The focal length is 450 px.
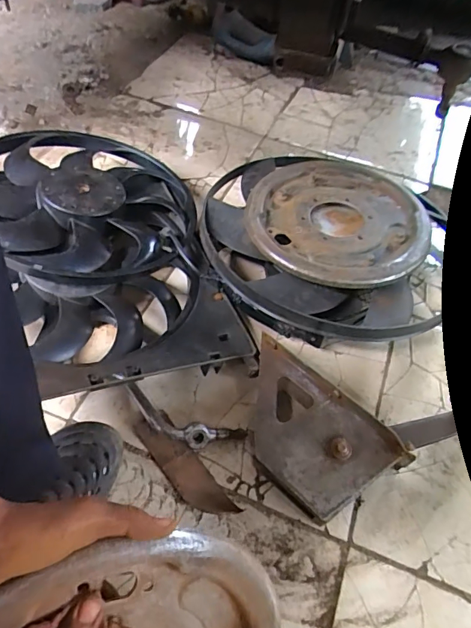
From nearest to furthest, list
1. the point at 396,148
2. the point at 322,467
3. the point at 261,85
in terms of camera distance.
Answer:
the point at 322,467 → the point at 396,148 → the point at 261,85

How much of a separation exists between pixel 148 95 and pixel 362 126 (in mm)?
498

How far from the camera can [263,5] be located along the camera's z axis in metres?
0.432

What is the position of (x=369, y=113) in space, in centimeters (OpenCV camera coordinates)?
(30.8, -46.1, 103.6)

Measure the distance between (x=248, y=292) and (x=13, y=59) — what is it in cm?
93.0

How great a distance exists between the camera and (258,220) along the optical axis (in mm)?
697

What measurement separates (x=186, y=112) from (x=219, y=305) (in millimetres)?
556

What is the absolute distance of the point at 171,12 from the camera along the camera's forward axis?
1.230 meters

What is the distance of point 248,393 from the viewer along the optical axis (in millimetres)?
654

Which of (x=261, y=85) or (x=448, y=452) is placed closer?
(x=448, y=452)

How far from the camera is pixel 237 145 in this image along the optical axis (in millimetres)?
976

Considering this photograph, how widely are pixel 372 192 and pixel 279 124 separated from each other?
1.201ft

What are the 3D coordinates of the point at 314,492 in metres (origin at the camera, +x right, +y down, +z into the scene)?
(0.093, 0.209, 0.527)

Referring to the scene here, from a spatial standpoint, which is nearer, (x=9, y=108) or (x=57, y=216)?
(x=57, y=216)

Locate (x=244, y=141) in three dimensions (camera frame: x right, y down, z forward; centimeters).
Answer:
(2.0, -37.9, 98.7)

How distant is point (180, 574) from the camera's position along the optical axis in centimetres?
35.2

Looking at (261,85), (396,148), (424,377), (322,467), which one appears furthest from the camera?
(261,85)

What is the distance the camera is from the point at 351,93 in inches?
42.49

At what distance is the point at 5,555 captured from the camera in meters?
0.282

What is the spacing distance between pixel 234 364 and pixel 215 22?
2.978 feet

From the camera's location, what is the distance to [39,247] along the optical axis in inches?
25.81

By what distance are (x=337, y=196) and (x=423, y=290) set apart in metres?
0.224

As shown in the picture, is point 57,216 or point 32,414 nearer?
point 32,414
